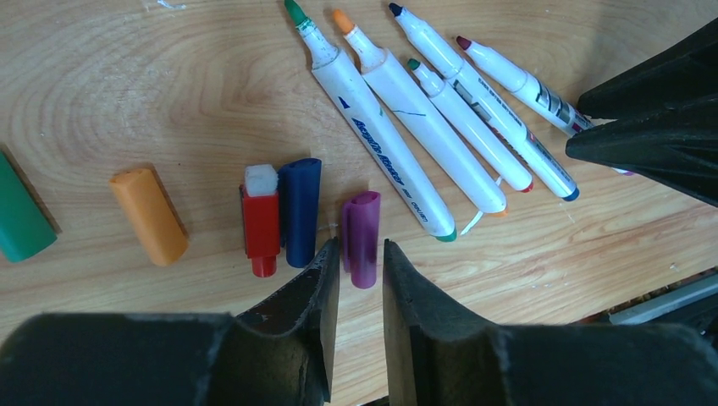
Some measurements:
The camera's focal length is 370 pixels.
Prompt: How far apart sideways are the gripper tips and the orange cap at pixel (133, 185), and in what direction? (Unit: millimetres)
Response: left by 68 millimetres

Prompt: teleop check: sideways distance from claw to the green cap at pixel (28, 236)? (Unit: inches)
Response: left by 3.7 inches

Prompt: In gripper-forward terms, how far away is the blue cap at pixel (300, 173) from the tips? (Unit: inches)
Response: ~0.2 inches

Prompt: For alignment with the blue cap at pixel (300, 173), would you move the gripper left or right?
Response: left

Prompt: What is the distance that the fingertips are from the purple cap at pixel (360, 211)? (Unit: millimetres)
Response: ~20 millimetres

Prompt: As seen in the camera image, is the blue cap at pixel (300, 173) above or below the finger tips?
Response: above

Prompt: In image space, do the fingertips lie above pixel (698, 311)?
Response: yes

